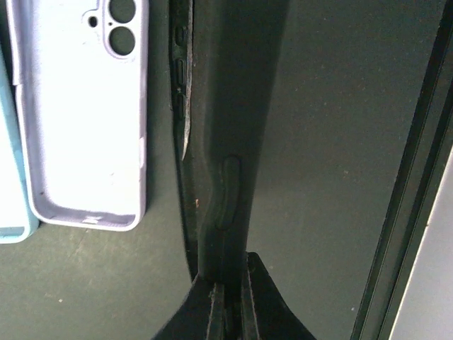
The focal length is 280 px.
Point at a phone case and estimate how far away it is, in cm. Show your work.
Location: (81, 90)
Opposite edges: (18, 115), (145, 115)
Size in the image = 145 - 18 = 127 px
Actual size ≈ 7.9 cm
Depth = focal length × actual size / size in the image = 280 × 7.9 / 127 = 17.4 cm
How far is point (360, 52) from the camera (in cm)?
16.0
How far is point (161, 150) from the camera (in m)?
0.18
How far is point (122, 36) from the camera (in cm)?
16.1
